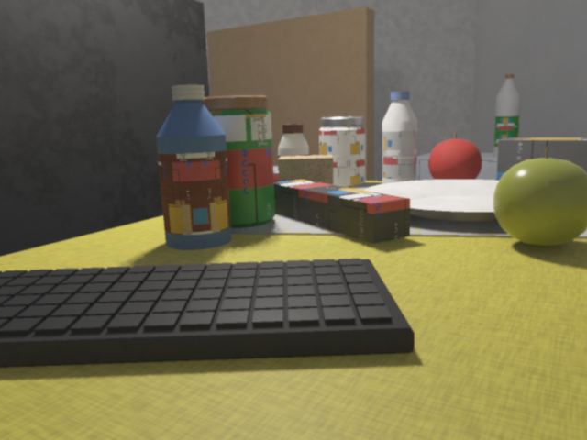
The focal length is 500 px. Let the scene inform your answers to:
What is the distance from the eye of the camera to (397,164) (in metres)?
0.798

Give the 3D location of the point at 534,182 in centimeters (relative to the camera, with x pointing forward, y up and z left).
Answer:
(40.9, 3.1, -19.8)

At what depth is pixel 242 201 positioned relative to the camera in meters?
0.537

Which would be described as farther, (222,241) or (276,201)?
(276,201)

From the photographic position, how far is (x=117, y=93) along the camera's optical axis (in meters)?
0.884

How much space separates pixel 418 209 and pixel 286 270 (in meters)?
0.225

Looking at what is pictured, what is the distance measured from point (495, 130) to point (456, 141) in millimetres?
1305

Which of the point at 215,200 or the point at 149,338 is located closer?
the point at 149,338

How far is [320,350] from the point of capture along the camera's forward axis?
0.252 metres

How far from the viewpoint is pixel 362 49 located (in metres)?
2.126

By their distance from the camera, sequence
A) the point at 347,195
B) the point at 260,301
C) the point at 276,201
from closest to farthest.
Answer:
1. the point at 260,301
2. the point at 347,195
3. the point at 276,201

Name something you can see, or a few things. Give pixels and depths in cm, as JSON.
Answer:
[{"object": "box", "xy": [345, 210], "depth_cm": 49.6}, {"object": "jar", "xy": [344, 148], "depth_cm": 80.5}, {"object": "bottle", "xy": [399, 140], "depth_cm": 79.0}, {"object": "keyboard", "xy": [148, 314], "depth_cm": 27.8}]

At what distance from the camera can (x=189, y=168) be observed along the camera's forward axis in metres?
0.456

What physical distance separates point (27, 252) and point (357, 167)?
1.675ft

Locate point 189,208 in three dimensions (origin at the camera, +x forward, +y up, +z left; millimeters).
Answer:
(464, 11, 98)

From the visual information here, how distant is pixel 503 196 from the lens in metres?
0.429

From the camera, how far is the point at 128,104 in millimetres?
907

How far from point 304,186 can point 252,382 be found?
0.371 m
